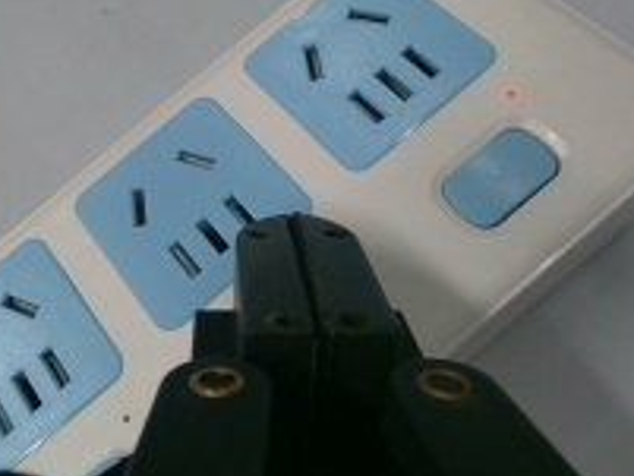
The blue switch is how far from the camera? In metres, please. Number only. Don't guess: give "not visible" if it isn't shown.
0.116
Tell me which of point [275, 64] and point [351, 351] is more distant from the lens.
point [275, 64]
